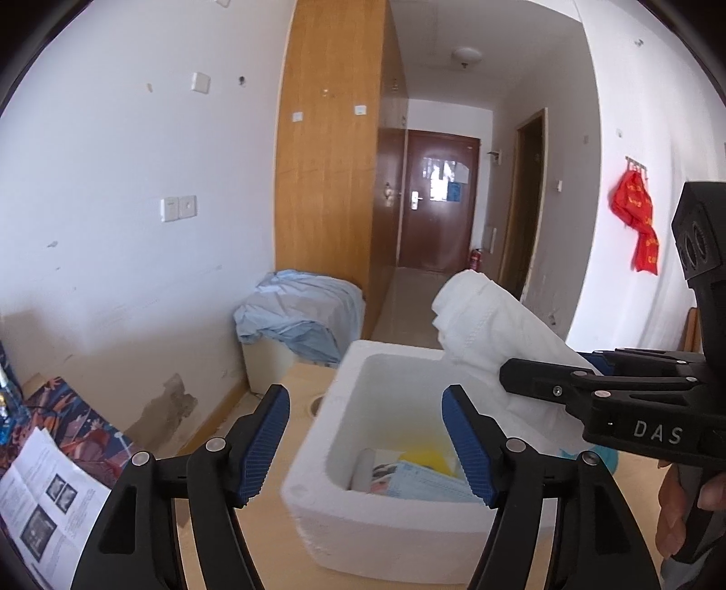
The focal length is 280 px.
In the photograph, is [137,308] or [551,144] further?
[551,144]

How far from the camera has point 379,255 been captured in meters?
1.930

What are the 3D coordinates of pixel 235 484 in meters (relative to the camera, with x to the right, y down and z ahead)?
(-0.036, 0.047, 0.061)

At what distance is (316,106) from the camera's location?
3.947 feet

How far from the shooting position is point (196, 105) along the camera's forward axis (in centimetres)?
71.5

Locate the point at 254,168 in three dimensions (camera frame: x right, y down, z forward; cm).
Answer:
(-57.7, -77.5, 123.8)

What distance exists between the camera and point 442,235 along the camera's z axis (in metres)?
3.726

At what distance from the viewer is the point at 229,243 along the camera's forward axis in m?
1.191

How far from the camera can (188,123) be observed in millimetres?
718

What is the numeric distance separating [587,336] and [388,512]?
70.45 inches

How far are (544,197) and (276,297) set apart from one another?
6.723ft

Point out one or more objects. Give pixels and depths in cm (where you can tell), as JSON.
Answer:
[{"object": "pale blue pack", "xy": [423, 481]}, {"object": "white foam box", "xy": [338, 400], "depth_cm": 20.2}, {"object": "bin", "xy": [326, 522]}, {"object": "white roll", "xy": [363, 469]}, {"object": "printed sheet", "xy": [41, 494]}]

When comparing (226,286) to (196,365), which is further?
(226,286)

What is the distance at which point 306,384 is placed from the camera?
45.1 centimetres

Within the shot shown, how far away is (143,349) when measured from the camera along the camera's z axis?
2.486 ft

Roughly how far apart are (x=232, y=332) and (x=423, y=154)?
339.0cm

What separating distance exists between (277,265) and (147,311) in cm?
94.1

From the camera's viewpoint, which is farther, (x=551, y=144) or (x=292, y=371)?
(x=551, y=144)
